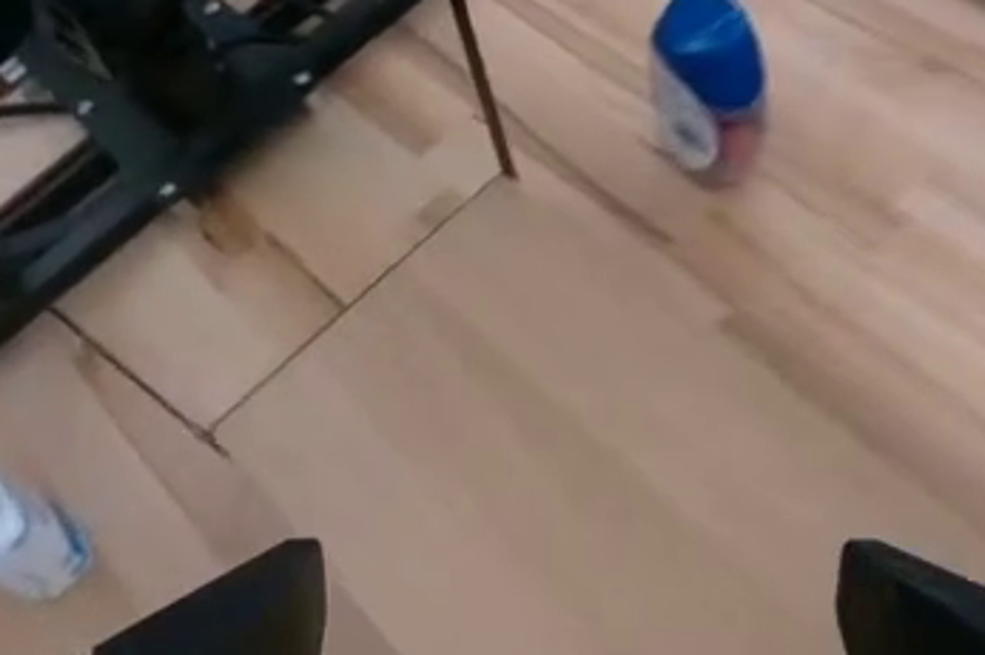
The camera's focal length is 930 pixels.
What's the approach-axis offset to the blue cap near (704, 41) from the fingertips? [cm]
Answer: 36.5 cm
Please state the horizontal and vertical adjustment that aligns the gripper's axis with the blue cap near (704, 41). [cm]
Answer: right by 8.0 cm, then up by 7.0 cm
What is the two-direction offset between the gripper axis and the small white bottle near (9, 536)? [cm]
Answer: left by 23.9 cm, then down by 14.3 cm
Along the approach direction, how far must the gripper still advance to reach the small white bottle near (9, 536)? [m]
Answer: 0.283 m
